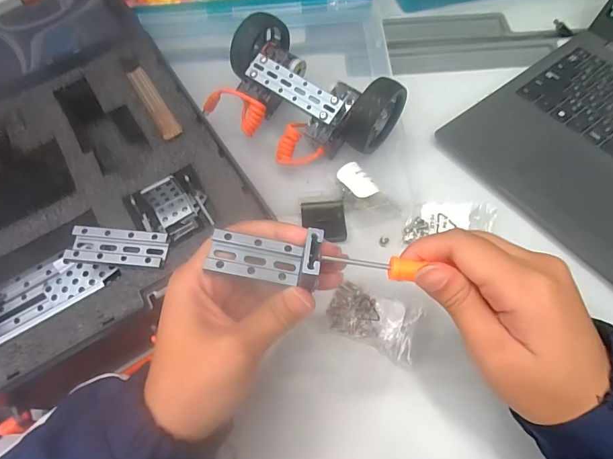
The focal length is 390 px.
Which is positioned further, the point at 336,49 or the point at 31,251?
the point at 336,49

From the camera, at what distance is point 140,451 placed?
0.607 feet

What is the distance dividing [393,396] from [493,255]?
0.139 meters

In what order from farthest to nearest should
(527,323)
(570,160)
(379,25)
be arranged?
(379,25)
(570,160)
(527,323)

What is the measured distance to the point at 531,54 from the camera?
429mm

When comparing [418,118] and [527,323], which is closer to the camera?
[527,323]

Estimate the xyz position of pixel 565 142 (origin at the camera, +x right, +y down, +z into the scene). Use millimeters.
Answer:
(240, -81, 360)

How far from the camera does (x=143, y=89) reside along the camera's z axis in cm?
33.3

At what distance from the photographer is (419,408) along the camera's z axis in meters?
0.267

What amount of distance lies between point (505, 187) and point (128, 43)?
14.04 inches

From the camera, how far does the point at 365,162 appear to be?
1.213 feet

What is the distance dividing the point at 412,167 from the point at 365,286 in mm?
128

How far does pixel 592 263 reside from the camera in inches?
12.06

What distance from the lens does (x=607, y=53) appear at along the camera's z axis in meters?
0.415

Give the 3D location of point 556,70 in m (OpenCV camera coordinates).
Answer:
(0.257, -0.163, 0.402)

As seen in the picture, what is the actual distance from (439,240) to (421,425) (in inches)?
5.65

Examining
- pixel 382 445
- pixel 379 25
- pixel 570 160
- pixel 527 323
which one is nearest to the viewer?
pixel 527 323

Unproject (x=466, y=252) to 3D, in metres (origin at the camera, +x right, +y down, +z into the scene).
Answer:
(0.077, 0.011, 0.188)

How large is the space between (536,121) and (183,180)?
0.330 metres

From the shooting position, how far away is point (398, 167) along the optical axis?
36.8cm

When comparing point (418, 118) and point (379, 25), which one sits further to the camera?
point (379, 25)

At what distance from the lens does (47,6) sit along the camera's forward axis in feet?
1.551

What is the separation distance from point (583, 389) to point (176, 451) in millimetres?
190
